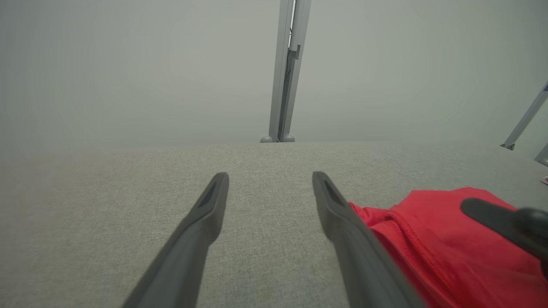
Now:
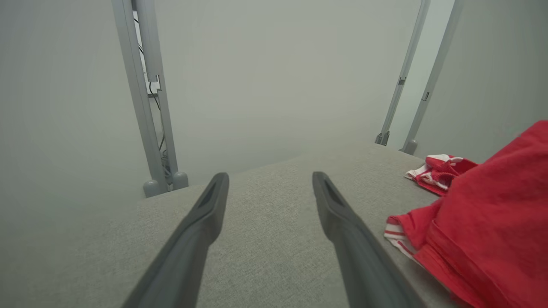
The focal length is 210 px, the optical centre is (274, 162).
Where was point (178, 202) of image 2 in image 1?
[314, 147]
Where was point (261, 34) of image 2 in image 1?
[400, 14]
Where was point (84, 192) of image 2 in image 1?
[221, 133]
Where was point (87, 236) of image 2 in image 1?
[255, 152]
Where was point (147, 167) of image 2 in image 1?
[268, 125]
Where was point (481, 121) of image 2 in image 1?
out of view
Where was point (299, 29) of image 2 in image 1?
[441, 12]
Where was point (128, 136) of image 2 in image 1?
[263, 94]
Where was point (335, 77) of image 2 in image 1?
[467, 69]
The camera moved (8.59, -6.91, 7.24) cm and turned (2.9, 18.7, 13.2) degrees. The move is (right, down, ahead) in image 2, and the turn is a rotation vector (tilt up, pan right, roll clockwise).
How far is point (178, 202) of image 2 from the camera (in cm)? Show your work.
In image 1: (314, 147)
Lens distortion: small
Without the rotation = (314, 147) rotated by (-2.9, -18.7, -13.2) degrees = (242, 157)
Disparity in x = 242 - 178 = 64 px
Pixels from centre = 242 - 274 = -32 px
Depth = (focal length * move right - pixels from centre * move ahead) / disparity = (210 * 8.59 - (-32) * 7.24) / 64 = (1803.9 - (-231.68)) / 64 = 2035.58 / 64 = 31.8 cm
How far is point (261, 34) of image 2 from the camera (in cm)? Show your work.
In image 1: (400, 14)
Lens distortion: too large to triangulate
Estimated depth ≈ 57.6 cm
